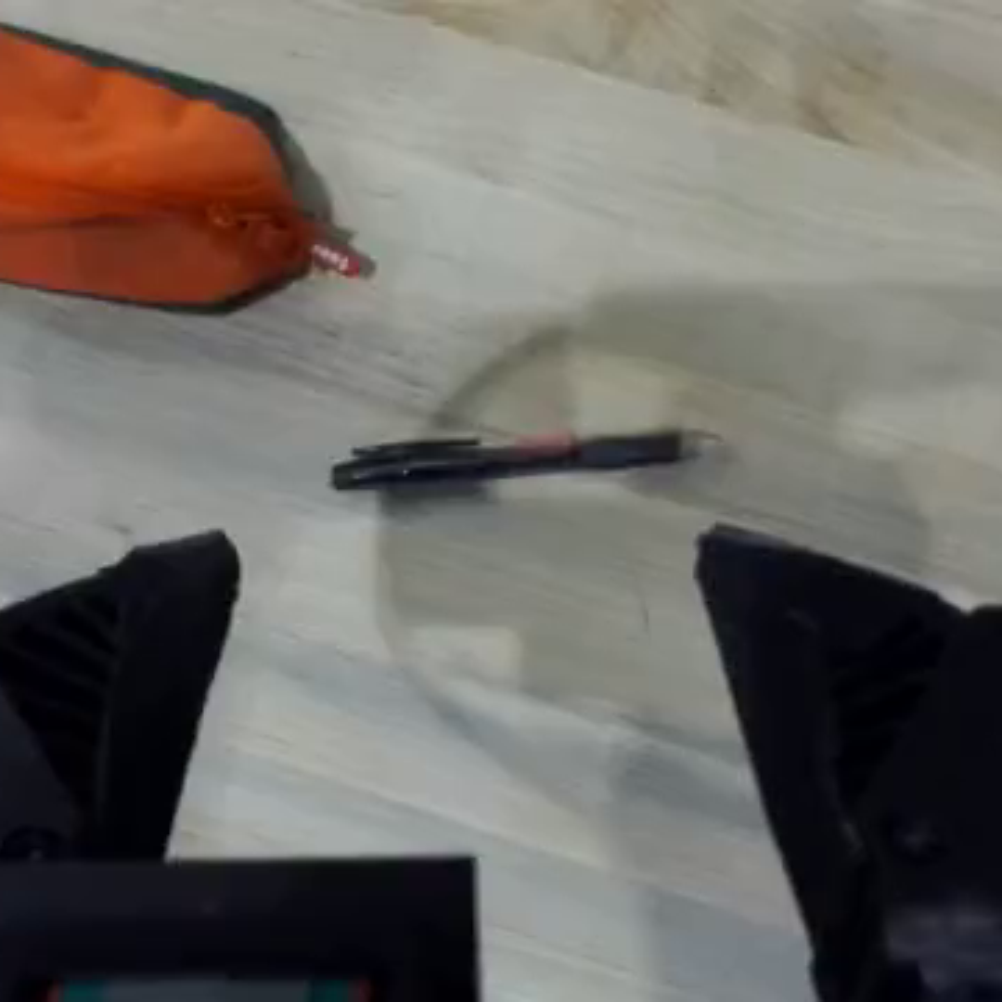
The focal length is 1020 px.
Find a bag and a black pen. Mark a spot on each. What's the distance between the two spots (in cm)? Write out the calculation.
Bag: pixel (43, 165), depth ~ 29.7 cm
Black pen: pixel (438, 460), depth ~ 36.9 cm
Difference in the image plane ~ 14.2 cm
Depth difference = 36.9 - 29.7 = 7.2 cm
Distance = sqrt(difference in the image plane**2 + depth difference**2) = sqrt(14.2**2 + 7.2**2) = 15.9 cm
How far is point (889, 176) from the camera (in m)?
0.351
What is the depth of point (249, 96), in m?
0.368
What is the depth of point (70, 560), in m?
0.399
